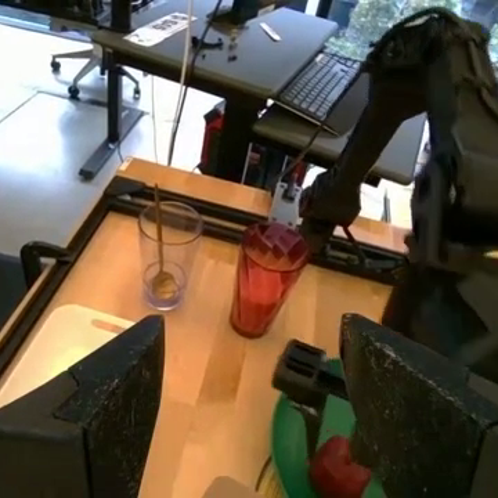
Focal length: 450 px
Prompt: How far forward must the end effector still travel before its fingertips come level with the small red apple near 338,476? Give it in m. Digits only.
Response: 0.249

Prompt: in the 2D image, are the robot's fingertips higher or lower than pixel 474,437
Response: higher

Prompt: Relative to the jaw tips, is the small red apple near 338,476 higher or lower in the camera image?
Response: lower

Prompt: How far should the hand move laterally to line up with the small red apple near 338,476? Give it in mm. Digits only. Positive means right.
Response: 119

